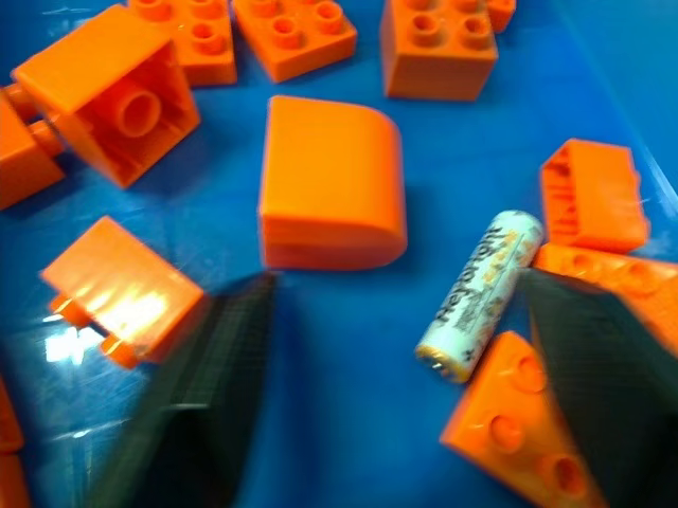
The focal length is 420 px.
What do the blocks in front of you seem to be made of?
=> Shiny, hard plastic
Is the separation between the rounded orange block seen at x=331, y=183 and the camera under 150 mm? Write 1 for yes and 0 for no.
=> 1
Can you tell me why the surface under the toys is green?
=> The surface under the toys is actually blue, not green.
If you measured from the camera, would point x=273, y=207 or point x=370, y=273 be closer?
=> Point x=273, y=207.
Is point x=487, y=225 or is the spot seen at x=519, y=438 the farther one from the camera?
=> Point x=487, y=225.
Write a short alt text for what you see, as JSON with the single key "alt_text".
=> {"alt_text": "Orange toy building blocks and a small printed cylinder on a blue surface, with dark gripper fingers in the foreground"}
